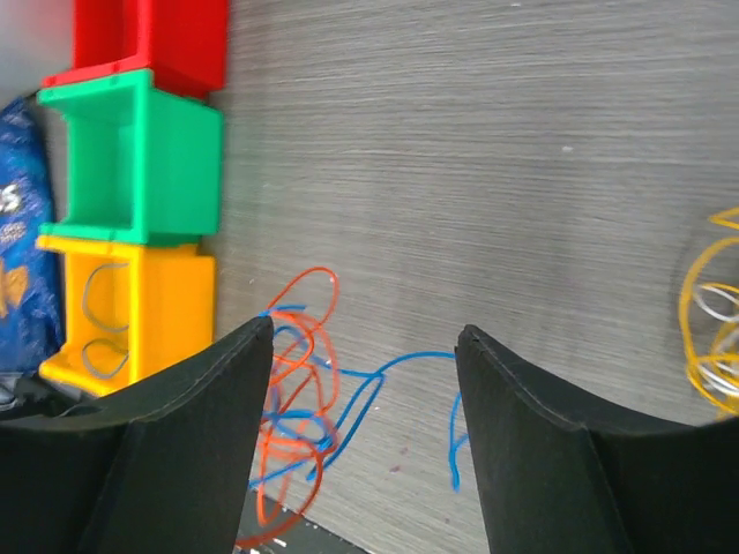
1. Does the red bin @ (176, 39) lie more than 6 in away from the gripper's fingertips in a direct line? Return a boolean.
True
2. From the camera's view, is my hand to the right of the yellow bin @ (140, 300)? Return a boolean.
True
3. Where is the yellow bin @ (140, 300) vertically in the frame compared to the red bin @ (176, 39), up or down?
down
